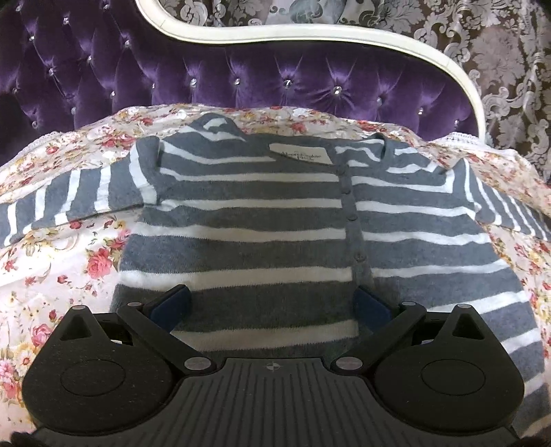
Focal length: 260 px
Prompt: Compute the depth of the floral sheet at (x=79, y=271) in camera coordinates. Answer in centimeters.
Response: Somewhere near 13.5 cm.

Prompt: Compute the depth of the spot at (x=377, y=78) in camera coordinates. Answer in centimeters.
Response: Somewhere near 36.9 cm.

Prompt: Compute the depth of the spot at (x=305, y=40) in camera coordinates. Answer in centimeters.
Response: Somewhere near 36.4 cm.

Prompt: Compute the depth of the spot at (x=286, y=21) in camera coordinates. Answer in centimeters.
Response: Somewhere near 35.8 cm.

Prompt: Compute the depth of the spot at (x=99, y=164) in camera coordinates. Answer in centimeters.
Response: Somewhere near 23.6 cm.

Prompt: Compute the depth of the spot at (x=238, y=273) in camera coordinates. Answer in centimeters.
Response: Somewhere near 14.2 cm.

